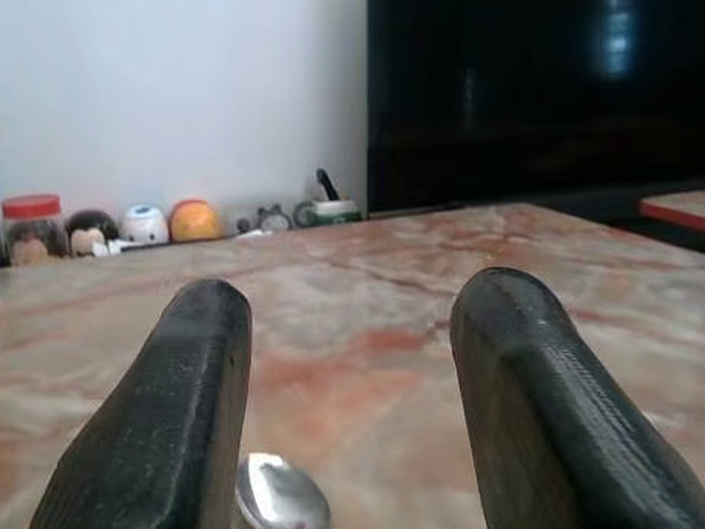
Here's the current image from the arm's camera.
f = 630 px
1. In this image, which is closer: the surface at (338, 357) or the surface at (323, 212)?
the surface at (338, 357)
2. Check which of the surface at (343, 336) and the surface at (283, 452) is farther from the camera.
the surface at (343, 336)
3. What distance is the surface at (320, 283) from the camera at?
~63.5 centimetres
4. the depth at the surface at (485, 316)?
~9.3 centimetres
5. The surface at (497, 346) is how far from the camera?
~8.4 centimetres
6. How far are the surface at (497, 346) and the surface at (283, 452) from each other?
~30.0 centimetres
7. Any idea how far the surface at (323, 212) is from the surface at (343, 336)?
~88.6 centimetres
